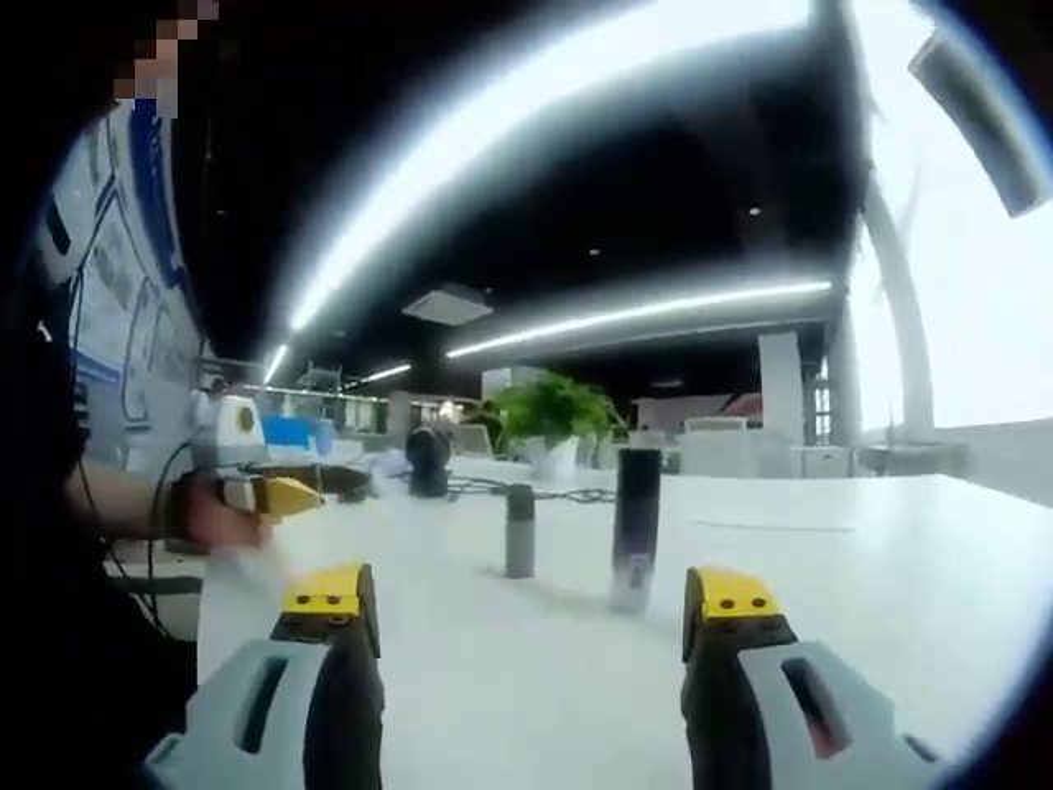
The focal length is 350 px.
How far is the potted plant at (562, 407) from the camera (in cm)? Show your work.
True span ≈ 24.7 cm
Endpoints: (524, 445), (585, 385)
Span in the image = √((585 - 524)² + (445 - 385)²) = 86 px
Distance from the camera = focal length · true span / span in the image = 350 · 24.7 / 86 = 100.5 cm
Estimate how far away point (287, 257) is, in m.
2.650
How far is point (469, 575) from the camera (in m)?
0.286
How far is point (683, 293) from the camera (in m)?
3.700
